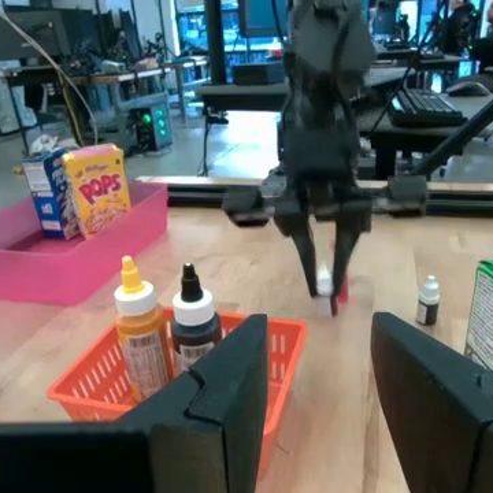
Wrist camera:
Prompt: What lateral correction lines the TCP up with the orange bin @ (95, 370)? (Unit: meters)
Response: Left 0.143 m.

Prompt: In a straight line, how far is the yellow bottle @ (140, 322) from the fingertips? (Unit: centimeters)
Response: 22.9 cm.

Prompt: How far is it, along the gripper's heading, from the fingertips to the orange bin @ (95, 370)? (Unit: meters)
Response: 0.177 m.

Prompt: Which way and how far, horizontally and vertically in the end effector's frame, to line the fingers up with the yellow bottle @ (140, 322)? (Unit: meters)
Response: Left 0.106 m; down 0.098 m.

